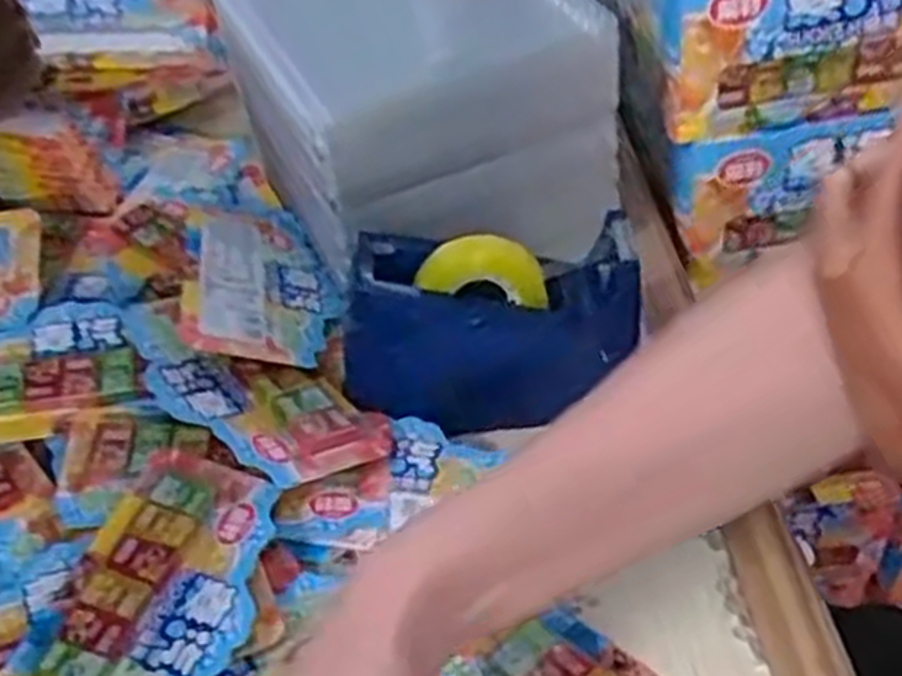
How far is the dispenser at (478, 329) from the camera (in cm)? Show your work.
Opposite edges: (345, 328), (640, 328)
Physical size ≈ 13.4 cm
Apparent size = 640 - 345 = 295 px
Focal length ≈ 1050 px
Depth = focal length * physical size / apparent size = 1050 * 13.4 / 295 = 47.7 cm
